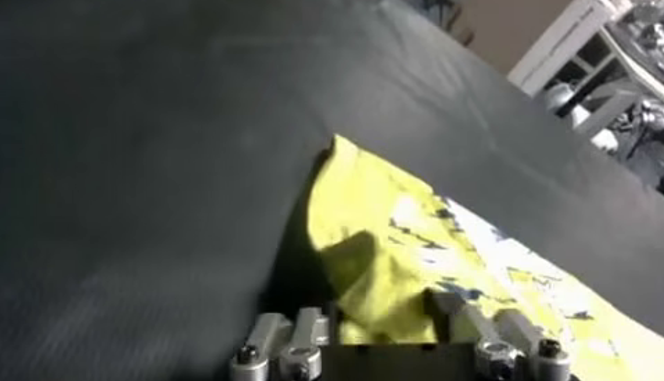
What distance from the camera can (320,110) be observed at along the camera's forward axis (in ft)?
1.09

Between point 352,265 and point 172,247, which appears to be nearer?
point 172,247

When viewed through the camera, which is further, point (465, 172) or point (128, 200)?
point (465, 172)

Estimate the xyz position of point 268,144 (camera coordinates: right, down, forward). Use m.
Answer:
(-0.038, -0.028, 0.283)

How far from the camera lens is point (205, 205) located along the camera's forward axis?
0.23 m

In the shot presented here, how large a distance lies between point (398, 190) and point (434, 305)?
90 millimetres

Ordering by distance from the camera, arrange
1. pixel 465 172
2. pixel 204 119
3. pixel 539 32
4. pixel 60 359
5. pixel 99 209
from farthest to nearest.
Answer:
pixel 539 32 → pixel 465 172 → pixel 204 119 → pixel 99 209 → pixel 60 359

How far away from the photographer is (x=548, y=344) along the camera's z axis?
157mm

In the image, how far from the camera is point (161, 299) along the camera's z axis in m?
0.19

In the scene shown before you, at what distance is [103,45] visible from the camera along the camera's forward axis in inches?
10.28

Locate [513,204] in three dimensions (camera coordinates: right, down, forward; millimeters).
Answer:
(164, 12, 398)

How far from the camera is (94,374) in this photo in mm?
164

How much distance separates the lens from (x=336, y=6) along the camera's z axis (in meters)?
0.46

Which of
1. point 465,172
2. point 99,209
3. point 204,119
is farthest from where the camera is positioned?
point 465,172

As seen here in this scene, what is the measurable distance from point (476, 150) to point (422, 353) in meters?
0.29

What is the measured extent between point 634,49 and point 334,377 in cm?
172.1

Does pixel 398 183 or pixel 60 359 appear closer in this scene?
pixel 60 359

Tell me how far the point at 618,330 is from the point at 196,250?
30.8 cm

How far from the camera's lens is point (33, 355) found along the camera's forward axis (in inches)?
6.28

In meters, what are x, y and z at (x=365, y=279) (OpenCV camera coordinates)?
(0.018, 0.046, 0.238)

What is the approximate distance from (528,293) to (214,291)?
210 mm

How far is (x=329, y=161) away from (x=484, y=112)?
0.27m

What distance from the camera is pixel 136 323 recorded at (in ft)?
0.59
